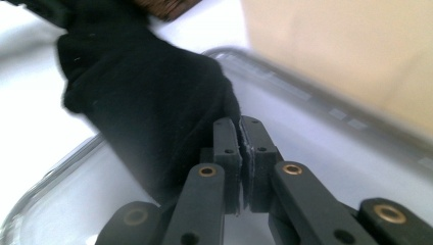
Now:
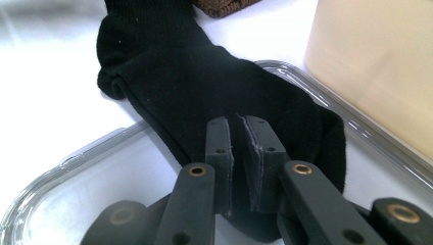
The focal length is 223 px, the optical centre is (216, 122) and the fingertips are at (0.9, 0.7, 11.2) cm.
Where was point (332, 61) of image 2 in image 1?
[265, 34]
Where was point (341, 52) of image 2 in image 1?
[267, 23]
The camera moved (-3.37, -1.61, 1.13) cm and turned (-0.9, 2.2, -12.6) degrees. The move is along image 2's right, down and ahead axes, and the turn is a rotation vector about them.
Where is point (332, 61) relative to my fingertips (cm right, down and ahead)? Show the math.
Match in image 1: (265, 34)
Lens distortion: small
With the camera's turn undone = (265, 34) rotated by (0.9, -2.2, 12.6) degrees = (275, 43)
Shift in x = 275 - 332 = -57 px
Pixels from centre = 275 - 216 = 59 px
Depth = (focal length * move right - pixels from centre * move ahead) / shift = (223 * (-3.37) - 59 * 1.13) / (-57) = (-751.51 - 66.67) / (-57) = -818.18 / (-57) = 14.4 cm
Right of the camera = (x - centre x) * depth / focal length = (332 - 216) * 14.4 / 223 = 7.5 cm
Down from the camera = (y - centre y) * depth / focal length = (61 - 122) * 14.4 / 223 = -3.9 cm
Offset = (right, down, depth) - fingertips = (7.5, -3.9, 14.4) - (0.9, 0.7, 11.2) = (6.6, -4.6, 3.2) cm
Between the fingers? no
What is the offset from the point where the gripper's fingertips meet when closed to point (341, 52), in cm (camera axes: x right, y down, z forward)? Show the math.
Match in image 1: (267, 23)
Lens distortion: small
With the camera's turn undone = (267, 23) rotated by (0.9, -2.2, 12.6) degrees = (279, 32)
Shift in x = 279 - 341 = -62 px
Pixels from centre = 279 - 216 = 63 px
Depth = (focal length * move right - pixels from centre * move ahead) / shift = (223 * (-3.37) - 63 * 1.13) / (-62) = (-751.51 - 71.19) / (-62) = -822.7 / (-62) = 13.3 cm
Right of the camera = (x - centre x) * depth / focal length = (341 - 216) * 13.3 / 223 = 7.5 cm
Down from the camera = (y - centre y) * depth / focal length = (52 - 122) * 13.3 / 223 = -4.2 cm
Offset = (right, down, depth) - fingertips = (7.5, -4.2, 13.3) - (0.9, 0.7, 11.2) = (6.6, -4.9, 2.1) cm
Between the fingers? no
